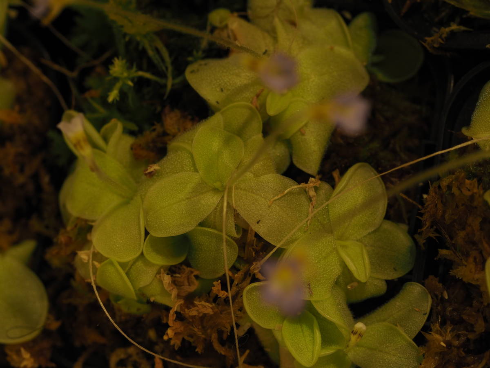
depth from camera for the purple flower located at [284, 286]
A rough figure will do. -> The depth is 19 centimeters.
Please tell me the depth of the rosette of leaves located at [210, 177] as seen from the camera. A rough figure will do. -> 20 centimeters from the camera.
How far is the spot at [269, 297] from where the picture was taken? A rough figure will do. -> Close to 19 centimeters.
what depth is the spot at [123, 81] at
A rough figure will do. -> 23 centimeters from the camera.
So how far is the purple flower located at [284, 286] from the spot at [88, 214]? A rough figure will do. -> 7 centimeters
The spot at [269, 297] to the rosette of leaves located at [210, 177], how far? A rough figure will do. -> Best guess: 4 centimeters.
What's the straight distance from the spot at [34, 173] over to the spot at [123, 81]? A rough figure will do. -> Just about 8 centimeters.
Along the viewing direction, how far away is the spot at [88, 214]? A rough figure will do. -> It's 22 centimeters away.
